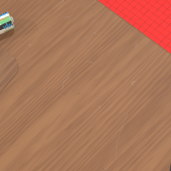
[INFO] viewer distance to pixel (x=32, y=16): 21.2 cm
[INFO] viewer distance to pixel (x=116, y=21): 20.9 cm
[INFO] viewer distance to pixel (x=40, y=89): 19.1 cm
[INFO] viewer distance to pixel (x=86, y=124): 18.3 cm
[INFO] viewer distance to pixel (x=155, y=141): 18.0 cm
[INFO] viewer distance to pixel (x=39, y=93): 19.0 cm
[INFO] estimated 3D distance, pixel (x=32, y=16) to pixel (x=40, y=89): 6.7 cm
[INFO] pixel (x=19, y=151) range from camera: 17.7 cm
